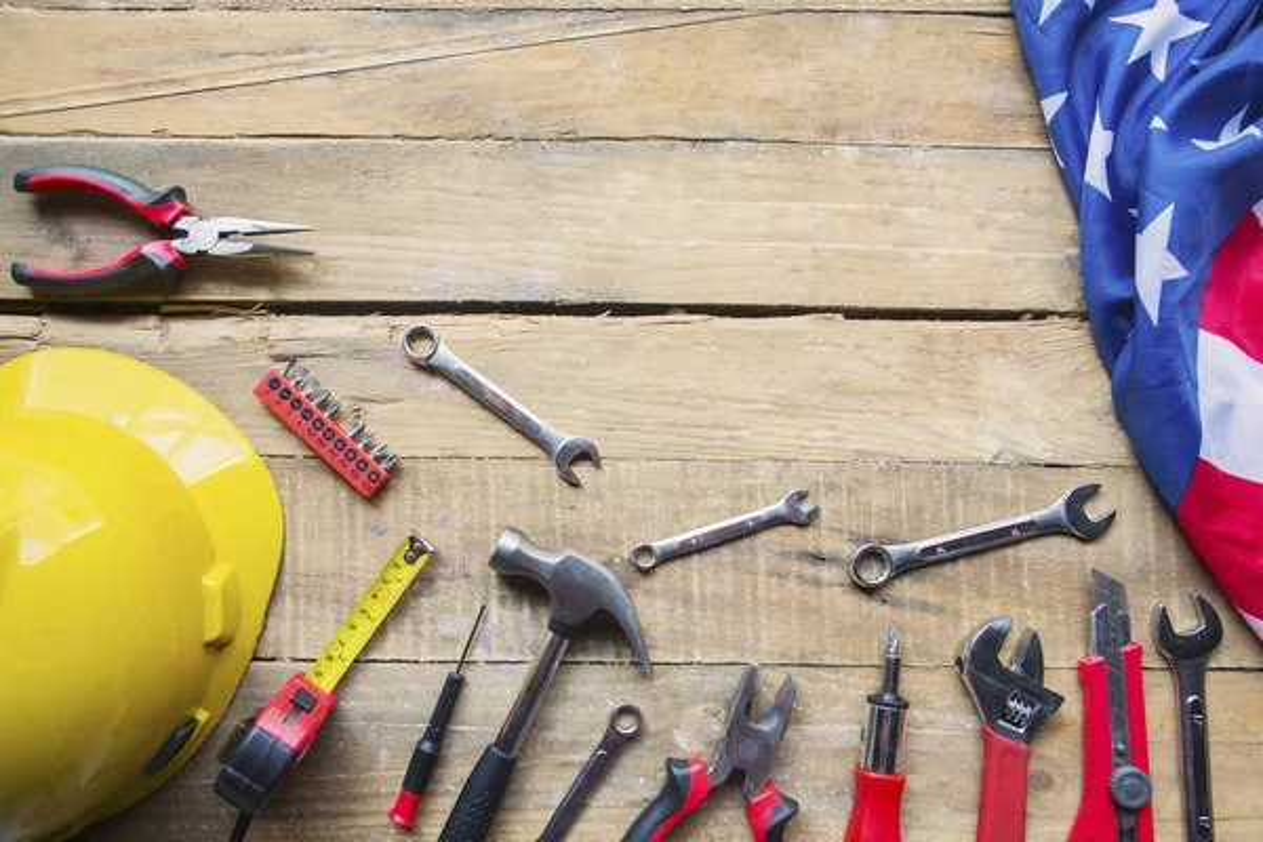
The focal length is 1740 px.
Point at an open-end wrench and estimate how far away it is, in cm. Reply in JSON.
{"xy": [979, 539], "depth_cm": 97.7}
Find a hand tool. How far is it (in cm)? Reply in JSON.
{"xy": [148, 253], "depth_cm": 96.6}
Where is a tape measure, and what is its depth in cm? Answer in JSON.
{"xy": [308, 693], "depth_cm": 93.5}
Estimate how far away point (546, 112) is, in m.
1.00
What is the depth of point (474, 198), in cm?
99.4
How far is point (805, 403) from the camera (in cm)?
98.9
